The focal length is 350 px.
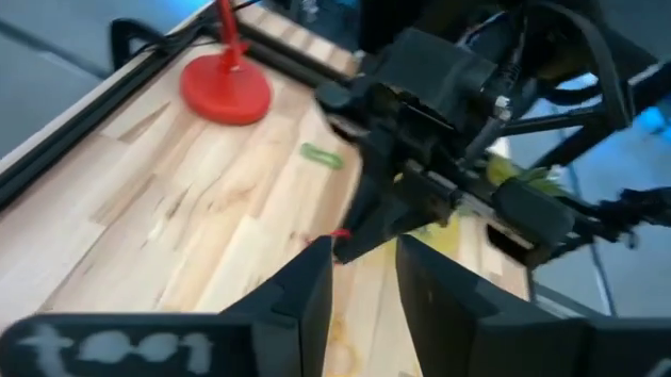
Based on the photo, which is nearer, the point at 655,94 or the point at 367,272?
the point at 367,272

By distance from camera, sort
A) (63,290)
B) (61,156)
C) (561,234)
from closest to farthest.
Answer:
(561,234) < (63,290) < (61,156)

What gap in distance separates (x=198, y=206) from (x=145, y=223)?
66 millimetres

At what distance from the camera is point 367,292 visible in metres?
0.48

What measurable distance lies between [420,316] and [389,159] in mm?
141

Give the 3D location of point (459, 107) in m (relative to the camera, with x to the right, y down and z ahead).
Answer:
(0.064, -0.042, 0.176)

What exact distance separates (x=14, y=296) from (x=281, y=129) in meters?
0.40

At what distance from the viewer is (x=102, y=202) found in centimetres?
41.3

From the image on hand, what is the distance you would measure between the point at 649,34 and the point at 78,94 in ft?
5.92

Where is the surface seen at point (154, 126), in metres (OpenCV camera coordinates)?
(-0.264, -0.091, 0.502)

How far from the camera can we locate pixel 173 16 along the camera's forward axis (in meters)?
1.97

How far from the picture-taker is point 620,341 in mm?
37

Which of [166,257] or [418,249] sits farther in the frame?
[166,257]

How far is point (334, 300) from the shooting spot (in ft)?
1.50

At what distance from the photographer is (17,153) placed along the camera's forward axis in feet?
1.31

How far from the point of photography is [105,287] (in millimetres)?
365

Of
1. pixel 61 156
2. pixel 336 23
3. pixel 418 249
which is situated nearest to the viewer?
pixel 418 249

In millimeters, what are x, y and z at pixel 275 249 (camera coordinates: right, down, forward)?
(-81, 83, 466)

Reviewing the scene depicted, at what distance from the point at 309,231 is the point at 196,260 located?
0.16m

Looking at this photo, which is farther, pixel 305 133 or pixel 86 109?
pixel 305 133

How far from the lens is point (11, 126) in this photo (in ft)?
4.14

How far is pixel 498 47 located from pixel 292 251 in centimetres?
35.7

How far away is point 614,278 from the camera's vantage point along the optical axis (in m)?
2.19
